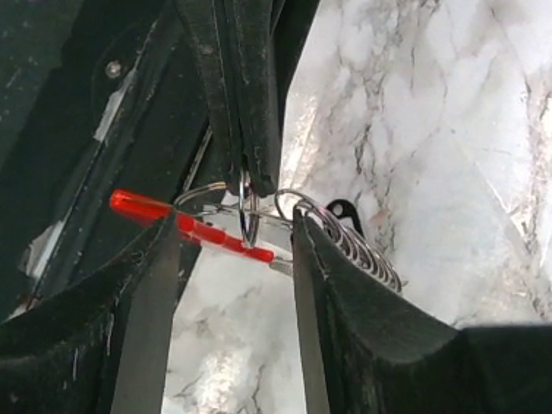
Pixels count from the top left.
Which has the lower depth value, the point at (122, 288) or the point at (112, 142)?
point at (122, 288)
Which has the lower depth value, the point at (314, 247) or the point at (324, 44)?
point at (314, 247)
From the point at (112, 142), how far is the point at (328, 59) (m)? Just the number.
0.150
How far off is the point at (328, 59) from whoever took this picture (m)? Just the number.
0.355
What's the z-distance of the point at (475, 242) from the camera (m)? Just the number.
0.318
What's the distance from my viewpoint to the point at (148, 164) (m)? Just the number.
0.366
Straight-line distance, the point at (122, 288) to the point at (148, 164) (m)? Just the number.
0.275
